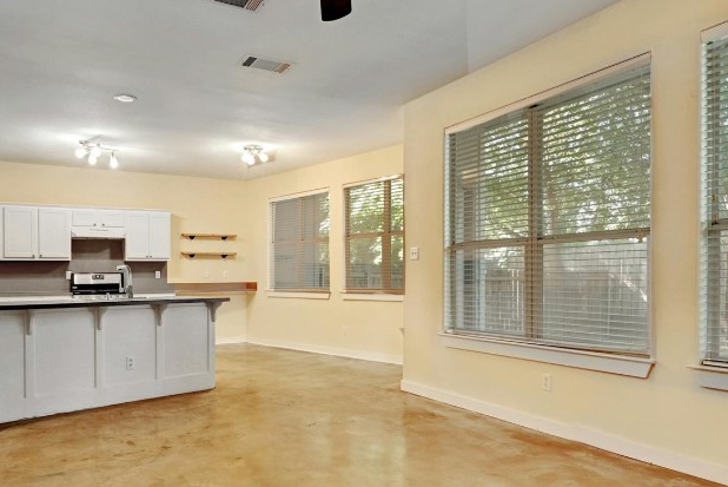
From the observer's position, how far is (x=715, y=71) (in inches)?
137

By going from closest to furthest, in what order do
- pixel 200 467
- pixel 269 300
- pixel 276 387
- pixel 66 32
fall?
pixel 200 467 → pixel 66 32 → pixel 276 387 → pixel 269 300

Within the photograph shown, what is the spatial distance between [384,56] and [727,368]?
3068mm

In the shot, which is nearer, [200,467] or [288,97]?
[200,467]

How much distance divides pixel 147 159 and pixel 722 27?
22.1 ft

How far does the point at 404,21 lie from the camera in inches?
158

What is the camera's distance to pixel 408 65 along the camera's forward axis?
15.9ft

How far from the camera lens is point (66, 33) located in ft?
12.9

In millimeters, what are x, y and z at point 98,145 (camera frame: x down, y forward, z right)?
(-1196, 6906, -3307)

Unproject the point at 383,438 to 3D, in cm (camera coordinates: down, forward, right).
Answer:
(140, 406, 12)

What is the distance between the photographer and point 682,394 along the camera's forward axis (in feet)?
11.5

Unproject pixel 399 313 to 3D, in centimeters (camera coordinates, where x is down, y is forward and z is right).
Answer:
(92, 749, 42)

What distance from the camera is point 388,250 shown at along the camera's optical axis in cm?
769

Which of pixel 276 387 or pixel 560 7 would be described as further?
pixel 276 387

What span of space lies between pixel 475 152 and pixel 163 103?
118 inches

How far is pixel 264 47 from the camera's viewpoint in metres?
4.35

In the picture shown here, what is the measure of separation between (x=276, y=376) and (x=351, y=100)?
10.2 ft

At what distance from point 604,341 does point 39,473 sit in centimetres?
365

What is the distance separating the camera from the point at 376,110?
6055 millimetres

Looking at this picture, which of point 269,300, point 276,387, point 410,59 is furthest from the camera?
point 269,300

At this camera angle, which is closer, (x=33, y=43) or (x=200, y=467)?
(x=200, y=467)

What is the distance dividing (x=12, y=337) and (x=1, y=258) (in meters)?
3.73

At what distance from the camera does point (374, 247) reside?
7862 millimetres
